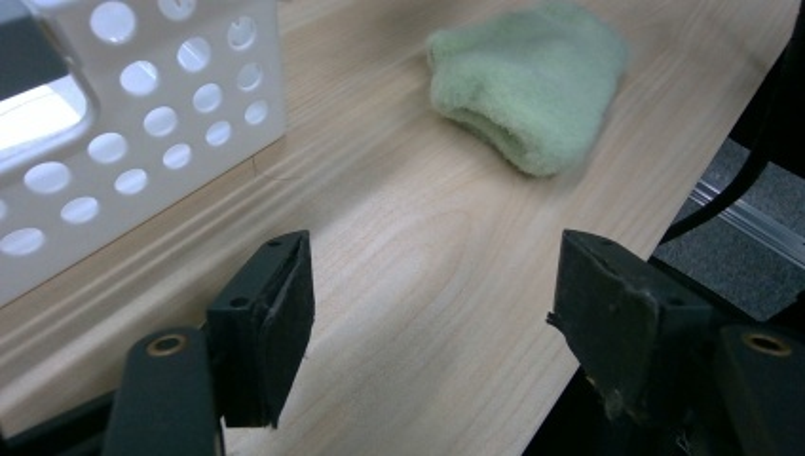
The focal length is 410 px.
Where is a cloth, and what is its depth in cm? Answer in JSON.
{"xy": [526, 67], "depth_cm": 16.6}
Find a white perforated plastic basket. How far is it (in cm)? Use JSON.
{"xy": [175, 59], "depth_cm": 10.5}
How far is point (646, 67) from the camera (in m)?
0.223
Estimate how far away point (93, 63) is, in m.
0.089
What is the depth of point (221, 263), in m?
0.135
